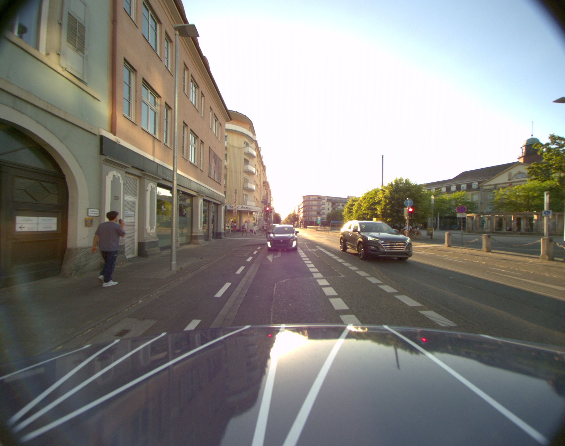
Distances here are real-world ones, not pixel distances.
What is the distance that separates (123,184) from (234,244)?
847 centimetres

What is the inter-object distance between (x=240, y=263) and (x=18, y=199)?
5.86 m

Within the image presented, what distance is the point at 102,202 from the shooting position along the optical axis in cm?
570

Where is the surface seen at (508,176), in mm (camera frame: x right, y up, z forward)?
(80336, 17497, 70969)

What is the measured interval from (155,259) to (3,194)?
14.4 ft

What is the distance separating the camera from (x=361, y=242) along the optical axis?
819 centimetres

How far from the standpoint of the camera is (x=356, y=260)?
8.51 meters

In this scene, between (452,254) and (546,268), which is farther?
(452,254)

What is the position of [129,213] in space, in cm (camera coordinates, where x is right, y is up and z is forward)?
(-548, 43, 706)

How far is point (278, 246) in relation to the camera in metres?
10.9

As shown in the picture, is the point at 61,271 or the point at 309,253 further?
the point at 309,253

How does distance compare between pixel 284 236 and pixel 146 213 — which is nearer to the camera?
pixel 146 213

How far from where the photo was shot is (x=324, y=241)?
1749cm

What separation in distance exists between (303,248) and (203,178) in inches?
317

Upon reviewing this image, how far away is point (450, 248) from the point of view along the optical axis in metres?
14.2

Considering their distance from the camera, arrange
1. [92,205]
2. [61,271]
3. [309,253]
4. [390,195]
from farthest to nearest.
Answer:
[390,195] > [309,253] > [92,205] > [61,271]

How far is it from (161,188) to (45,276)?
5.28 m

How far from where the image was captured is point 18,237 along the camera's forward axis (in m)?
4.18

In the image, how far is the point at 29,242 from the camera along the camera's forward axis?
4.31 metres

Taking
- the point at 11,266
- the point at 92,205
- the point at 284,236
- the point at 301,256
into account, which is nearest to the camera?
the point at 11,266

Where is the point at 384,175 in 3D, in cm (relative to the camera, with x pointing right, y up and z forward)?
(1343, 657, 2635)

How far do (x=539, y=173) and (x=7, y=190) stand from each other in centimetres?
2362

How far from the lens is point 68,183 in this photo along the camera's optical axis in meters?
4.91
